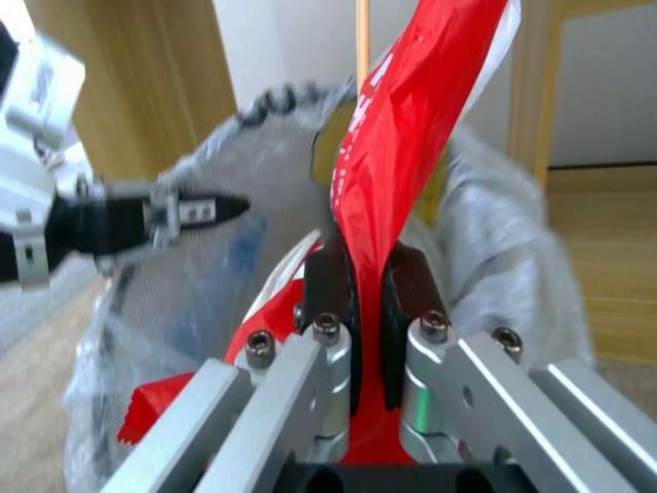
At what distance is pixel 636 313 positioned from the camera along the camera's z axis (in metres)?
0.520

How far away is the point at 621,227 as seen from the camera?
61.6 cm

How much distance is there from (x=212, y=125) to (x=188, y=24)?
17.5 centimetres

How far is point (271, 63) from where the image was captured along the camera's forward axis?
109.1 cm

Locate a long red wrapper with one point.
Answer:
(404, 122)

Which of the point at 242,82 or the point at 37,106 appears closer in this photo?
the point at 37,106

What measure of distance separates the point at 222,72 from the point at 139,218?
747 mm

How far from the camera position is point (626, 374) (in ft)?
1.717

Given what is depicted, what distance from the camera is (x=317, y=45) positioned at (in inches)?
39.95

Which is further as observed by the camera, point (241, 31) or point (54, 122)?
point (241, 31)

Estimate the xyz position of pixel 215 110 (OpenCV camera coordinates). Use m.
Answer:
(-0.292, -0.261, 0.853)

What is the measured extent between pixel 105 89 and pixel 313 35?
0.598 metres

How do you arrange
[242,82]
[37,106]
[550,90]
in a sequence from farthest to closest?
[242,82] → [550,90] → [37,106]

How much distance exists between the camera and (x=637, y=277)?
1.727 feet

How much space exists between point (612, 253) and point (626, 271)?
0.042 meters

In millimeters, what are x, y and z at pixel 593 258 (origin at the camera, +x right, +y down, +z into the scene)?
(460, 16, 576)

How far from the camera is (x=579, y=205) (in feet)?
2.276

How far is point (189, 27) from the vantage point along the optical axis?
2.498 feet
